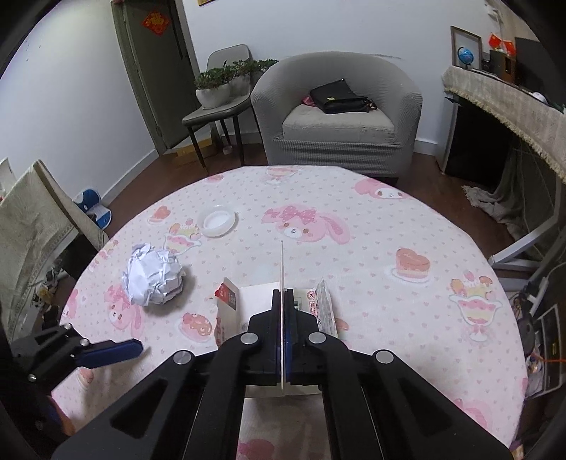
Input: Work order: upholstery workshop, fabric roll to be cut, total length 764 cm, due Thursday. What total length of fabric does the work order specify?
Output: The work order specifies a total length of 764 cm.
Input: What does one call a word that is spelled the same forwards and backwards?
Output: Such a word is called a palindrome.
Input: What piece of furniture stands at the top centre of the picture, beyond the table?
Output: It is a grey armchair.
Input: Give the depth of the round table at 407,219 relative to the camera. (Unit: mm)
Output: That's 182 mm.
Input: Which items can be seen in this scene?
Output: Table, armchair, chair, potted plant, crumpled ball, small globe, black gripper
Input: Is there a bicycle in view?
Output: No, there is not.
